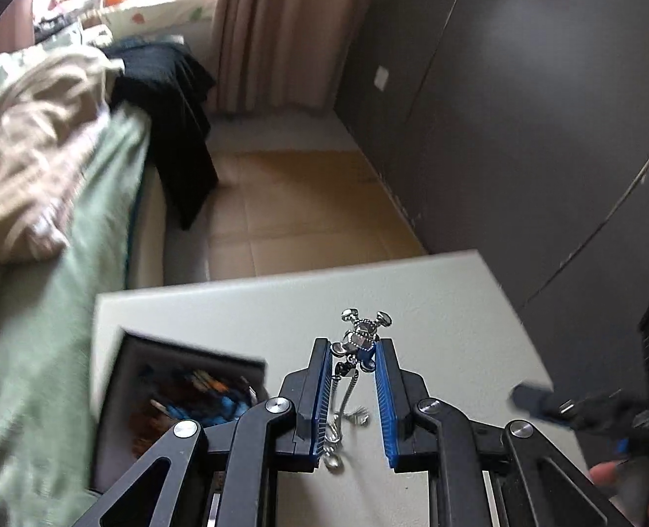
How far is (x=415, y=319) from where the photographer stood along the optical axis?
282mm

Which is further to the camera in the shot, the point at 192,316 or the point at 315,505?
the point at 192,316

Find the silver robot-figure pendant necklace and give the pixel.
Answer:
(359, 338)

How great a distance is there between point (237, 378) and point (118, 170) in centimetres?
39.2

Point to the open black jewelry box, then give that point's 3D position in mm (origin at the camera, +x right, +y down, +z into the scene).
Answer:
(127,399), at (-134, 89, 157)

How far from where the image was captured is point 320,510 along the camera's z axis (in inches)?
6.45

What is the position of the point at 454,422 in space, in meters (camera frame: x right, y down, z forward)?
(0.034, 0.043, 0.067)

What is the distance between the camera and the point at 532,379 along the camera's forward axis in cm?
25.1

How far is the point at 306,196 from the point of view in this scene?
105.4 cm

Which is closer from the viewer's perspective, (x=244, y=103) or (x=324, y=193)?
(x=324, y=193)

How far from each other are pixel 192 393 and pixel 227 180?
990 mm

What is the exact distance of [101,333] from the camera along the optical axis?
21.0 centimetres

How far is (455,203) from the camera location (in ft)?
2.695

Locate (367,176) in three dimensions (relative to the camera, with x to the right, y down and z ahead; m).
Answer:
(0.173, -0.359, 1.204)

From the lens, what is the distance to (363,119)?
1262 mm

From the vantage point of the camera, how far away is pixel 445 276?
0.323m

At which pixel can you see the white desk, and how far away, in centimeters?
[447,300], 30.2 centimeters

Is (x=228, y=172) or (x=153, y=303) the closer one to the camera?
(x=153, y=303)

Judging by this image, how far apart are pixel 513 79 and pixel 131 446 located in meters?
0.911

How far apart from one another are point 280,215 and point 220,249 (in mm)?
231
